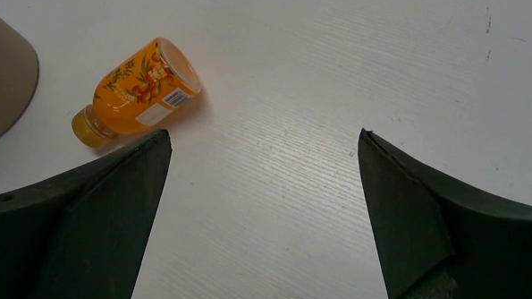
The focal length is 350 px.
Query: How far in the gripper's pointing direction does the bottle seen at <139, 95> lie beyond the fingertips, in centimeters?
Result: 11.2 cm.
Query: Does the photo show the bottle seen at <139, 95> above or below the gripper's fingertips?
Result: Above.
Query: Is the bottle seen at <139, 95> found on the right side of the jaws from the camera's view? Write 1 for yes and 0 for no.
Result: 0
